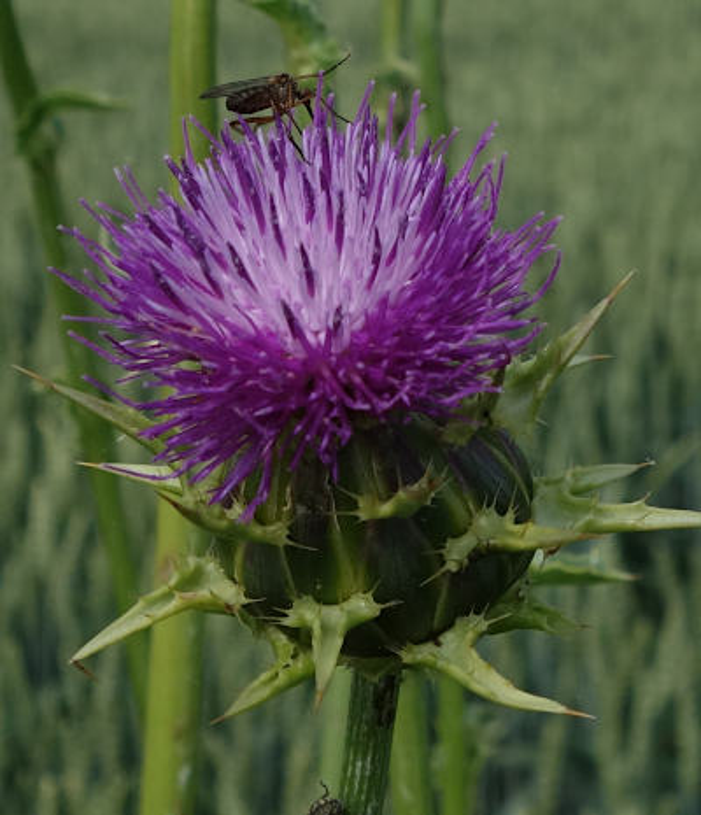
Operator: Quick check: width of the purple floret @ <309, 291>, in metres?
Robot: It's about 0.048 metres across.
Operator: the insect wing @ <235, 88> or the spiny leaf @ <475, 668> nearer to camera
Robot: It looks like the spiny leaf is nearer.
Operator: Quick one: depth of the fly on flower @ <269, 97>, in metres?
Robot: Roughly 0.214 metres.
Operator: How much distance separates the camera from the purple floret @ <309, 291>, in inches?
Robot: Close to 7.4 inches.
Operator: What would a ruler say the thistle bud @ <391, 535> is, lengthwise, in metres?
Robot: Around 0.031 metres, longest side.
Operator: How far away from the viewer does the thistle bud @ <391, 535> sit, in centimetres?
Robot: Around 19.1 centimetres.
